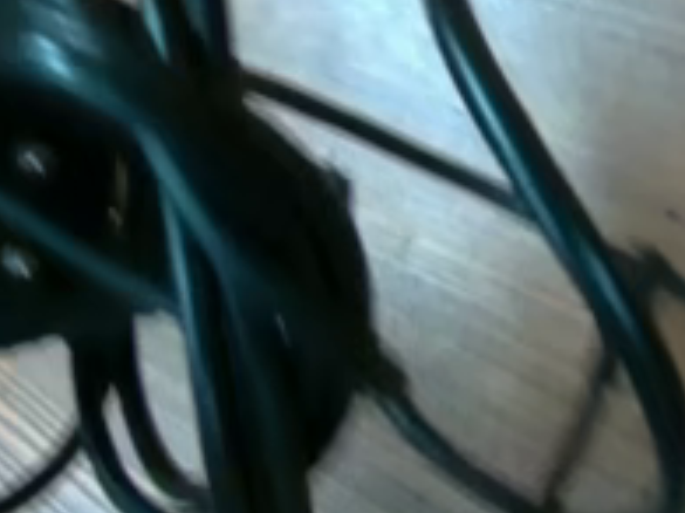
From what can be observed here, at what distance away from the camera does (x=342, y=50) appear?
16.91 inches

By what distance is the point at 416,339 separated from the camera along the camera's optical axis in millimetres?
398

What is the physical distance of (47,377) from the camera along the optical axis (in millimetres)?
492

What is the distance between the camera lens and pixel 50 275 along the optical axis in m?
0.219

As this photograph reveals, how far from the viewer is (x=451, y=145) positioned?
400 mm

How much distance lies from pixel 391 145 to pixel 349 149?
18mm

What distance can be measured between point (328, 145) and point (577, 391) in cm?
13.1

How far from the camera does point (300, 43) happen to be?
440mm

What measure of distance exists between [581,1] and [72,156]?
22.0 centimetres

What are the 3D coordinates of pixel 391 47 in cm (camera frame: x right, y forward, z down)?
(1.8, 41.8, -7.8)

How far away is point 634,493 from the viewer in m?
0.352

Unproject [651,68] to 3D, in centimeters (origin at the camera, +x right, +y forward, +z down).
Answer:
(9.9, 36.4, -6.1)

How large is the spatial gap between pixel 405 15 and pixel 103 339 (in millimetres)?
224

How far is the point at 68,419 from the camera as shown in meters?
0.483

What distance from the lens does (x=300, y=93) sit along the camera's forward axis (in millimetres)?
435

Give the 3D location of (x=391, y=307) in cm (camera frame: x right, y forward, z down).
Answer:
(1.7, 40.5, 1.7)
